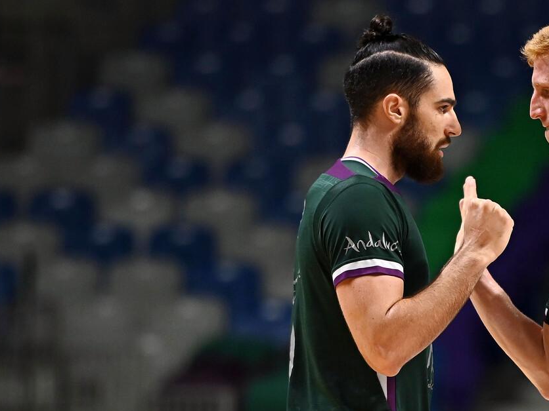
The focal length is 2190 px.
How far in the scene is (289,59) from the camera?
20065mm

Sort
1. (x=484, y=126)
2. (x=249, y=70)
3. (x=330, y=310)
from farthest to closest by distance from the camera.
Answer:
(x=249, y=70)
(x=484, y=126)
(x=330, y=310)

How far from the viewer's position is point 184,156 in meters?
19.2

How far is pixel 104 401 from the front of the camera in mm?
15138

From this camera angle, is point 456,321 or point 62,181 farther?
point 62,181

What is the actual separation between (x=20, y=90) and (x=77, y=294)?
15.1 ft

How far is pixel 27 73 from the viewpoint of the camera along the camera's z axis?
21.3 m

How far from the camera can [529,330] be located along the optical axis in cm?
665

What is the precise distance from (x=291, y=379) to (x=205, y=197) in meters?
11.8

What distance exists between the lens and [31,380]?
15061 millimetres

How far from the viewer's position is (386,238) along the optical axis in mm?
5640

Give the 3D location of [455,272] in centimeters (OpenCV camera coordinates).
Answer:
(47, 17, 572)

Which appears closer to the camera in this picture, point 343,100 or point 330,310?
point 330,310

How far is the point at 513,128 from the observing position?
53.0 feet

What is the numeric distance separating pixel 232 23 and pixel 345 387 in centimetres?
1596

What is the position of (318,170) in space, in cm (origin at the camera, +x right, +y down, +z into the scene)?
(35, -27, 1720)

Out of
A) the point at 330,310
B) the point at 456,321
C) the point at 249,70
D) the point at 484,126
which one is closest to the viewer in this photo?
the point at 330,310

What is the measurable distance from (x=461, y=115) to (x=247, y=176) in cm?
193

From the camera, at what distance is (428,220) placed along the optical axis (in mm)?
14429

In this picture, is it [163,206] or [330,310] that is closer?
[330,310]

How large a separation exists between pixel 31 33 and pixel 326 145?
6.86m

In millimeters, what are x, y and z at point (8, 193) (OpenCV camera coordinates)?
(-2328, -109, 19235)

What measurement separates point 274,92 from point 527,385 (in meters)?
5.31
